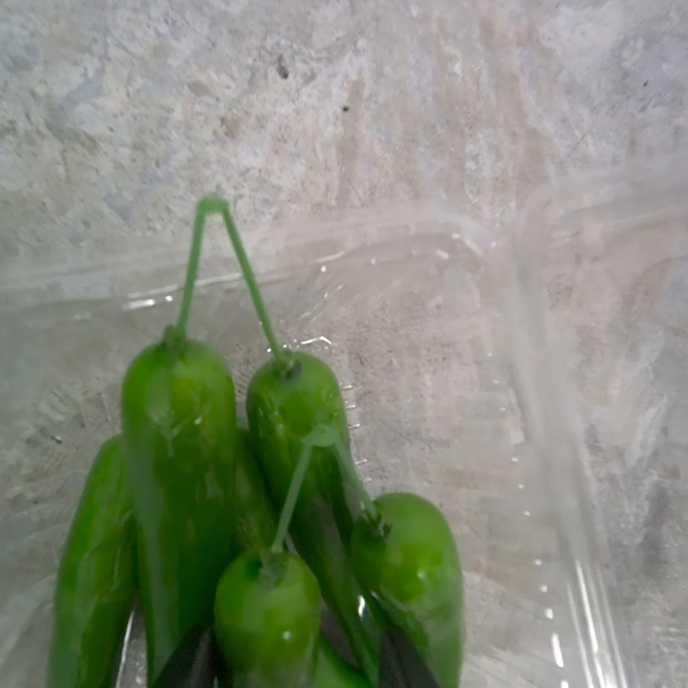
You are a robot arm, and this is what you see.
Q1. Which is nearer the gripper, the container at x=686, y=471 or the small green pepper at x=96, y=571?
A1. the small green pepper

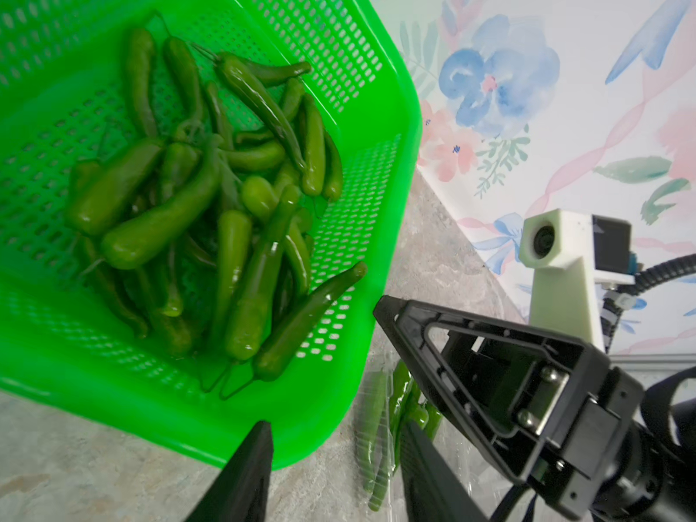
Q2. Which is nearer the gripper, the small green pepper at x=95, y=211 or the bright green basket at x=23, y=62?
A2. the small green pepper

